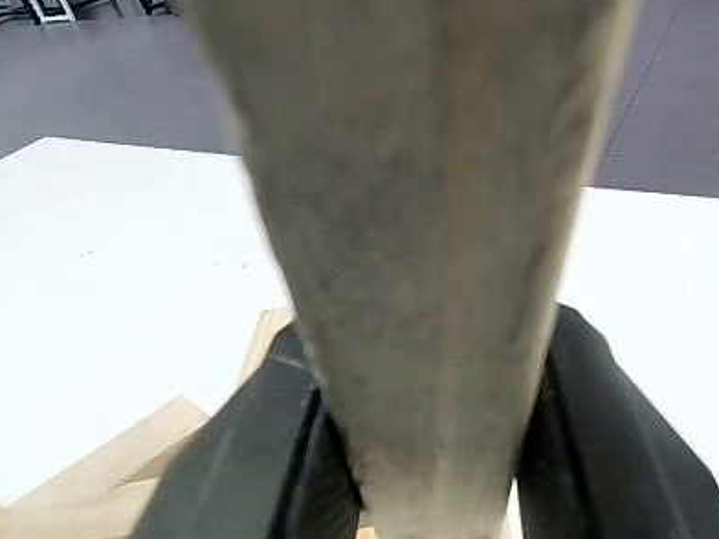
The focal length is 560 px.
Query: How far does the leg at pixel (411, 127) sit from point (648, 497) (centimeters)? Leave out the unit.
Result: 4.5
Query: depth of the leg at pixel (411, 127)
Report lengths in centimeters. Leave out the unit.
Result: 4.5
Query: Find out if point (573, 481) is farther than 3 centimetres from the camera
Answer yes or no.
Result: yes
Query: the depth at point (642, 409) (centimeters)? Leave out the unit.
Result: 6.2
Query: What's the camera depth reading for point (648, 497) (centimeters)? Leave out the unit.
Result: 5.4
